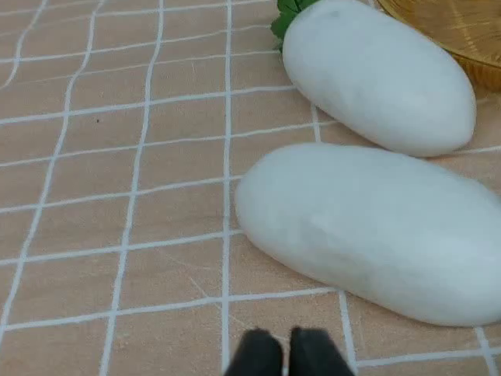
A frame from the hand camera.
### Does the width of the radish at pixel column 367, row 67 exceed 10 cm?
no

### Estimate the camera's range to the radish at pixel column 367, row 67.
0.333 m

